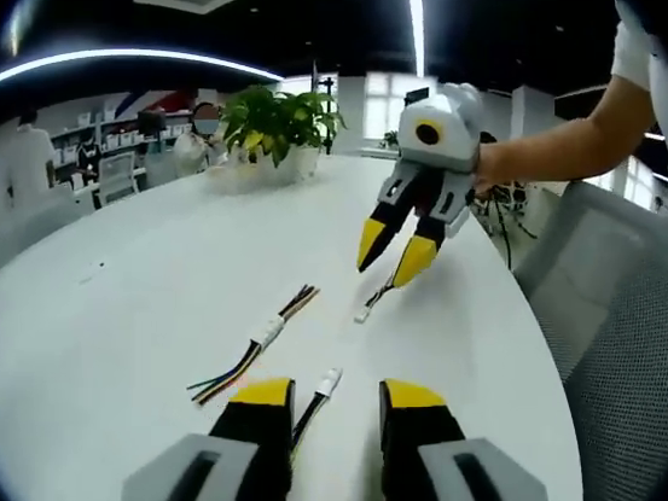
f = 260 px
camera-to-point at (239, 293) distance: 24.5 cm
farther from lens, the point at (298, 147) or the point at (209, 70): the point at (209, 70)
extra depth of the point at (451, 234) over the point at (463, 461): 16.9 cm
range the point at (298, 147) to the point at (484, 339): 66.7 cm
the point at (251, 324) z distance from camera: 20.6 cm
